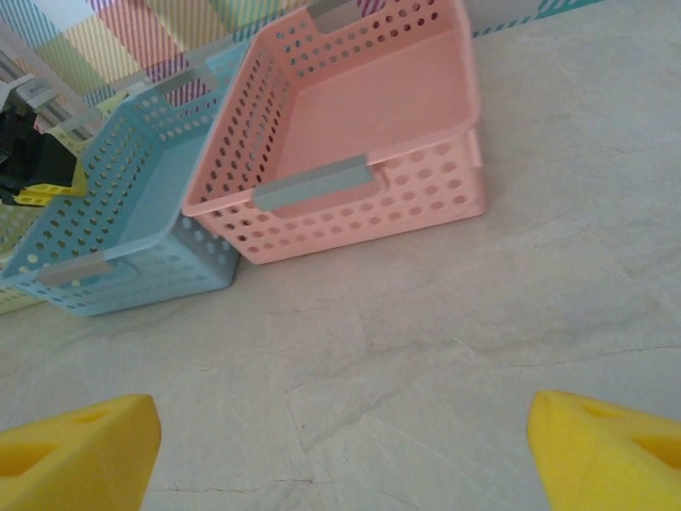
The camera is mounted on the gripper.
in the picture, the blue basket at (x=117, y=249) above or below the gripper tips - Above.
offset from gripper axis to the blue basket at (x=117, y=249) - 17.1 cm left, 6.4 cm down.
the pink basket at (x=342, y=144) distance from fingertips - 34.2 cm.
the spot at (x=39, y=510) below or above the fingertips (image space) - Below.
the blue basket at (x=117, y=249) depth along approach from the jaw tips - 22.2 cm.
